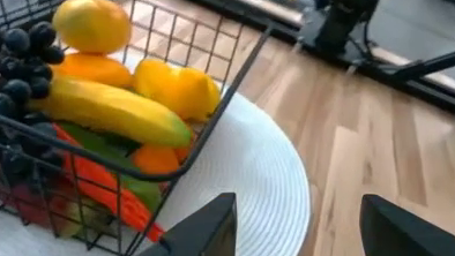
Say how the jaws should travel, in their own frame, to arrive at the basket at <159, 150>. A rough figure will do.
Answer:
Left: 11 cm, down: 6 cm and forward: 21 cm
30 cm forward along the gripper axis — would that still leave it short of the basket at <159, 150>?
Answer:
No
